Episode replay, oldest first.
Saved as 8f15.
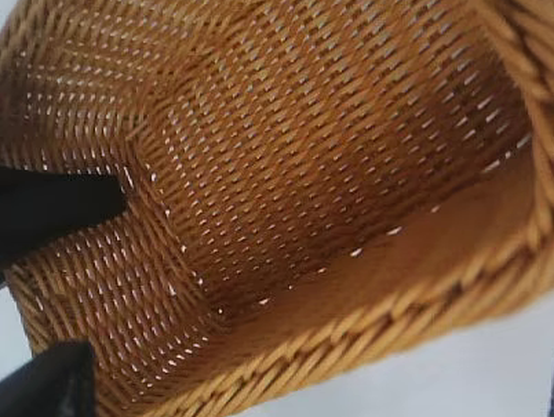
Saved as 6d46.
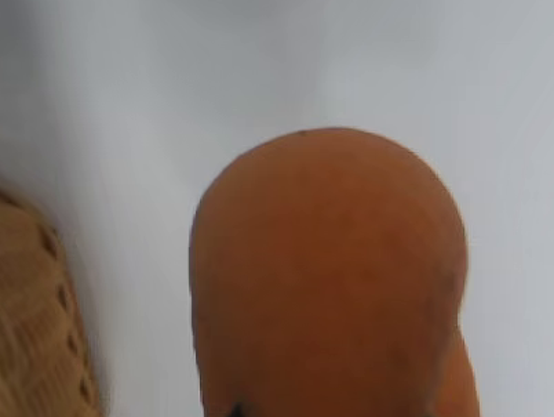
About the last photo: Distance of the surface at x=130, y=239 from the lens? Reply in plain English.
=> 28.5 cm or so.
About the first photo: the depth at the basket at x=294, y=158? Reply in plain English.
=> That's 36.8 cm.
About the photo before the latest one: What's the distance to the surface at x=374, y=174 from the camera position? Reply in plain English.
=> Roughly 33.4 cm from the viewpoint.
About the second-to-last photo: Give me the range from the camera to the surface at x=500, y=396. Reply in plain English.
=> Somewhere near 30.9 cm.
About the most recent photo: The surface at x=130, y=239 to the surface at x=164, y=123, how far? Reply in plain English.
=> Just about 5.0 cm.
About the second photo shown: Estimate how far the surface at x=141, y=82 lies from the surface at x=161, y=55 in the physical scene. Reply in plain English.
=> Somewhere around 1.3 cm.
